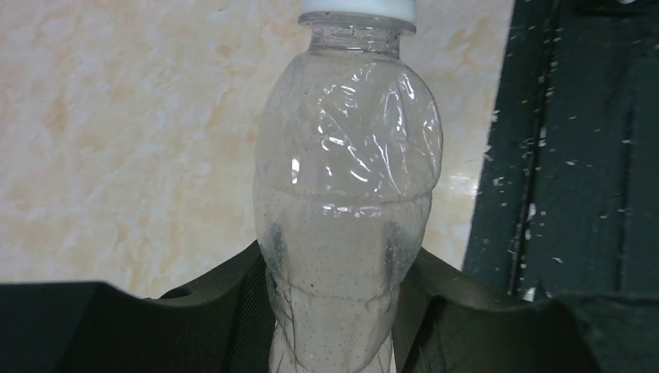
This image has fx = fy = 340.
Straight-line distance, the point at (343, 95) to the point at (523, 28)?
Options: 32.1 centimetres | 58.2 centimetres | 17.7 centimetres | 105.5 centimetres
32.1 centimetres
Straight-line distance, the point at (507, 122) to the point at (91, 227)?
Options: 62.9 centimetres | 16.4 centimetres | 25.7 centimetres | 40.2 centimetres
40.2 centimetres
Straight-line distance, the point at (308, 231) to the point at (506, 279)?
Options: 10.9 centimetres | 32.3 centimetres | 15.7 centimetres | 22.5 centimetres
22.5 centimetres
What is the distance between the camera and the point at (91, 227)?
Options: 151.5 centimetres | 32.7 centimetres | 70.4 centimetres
32.7 centimetres
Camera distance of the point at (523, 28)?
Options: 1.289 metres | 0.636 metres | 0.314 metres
0.314 metres
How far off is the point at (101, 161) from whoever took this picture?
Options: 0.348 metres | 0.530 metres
0.348 metres
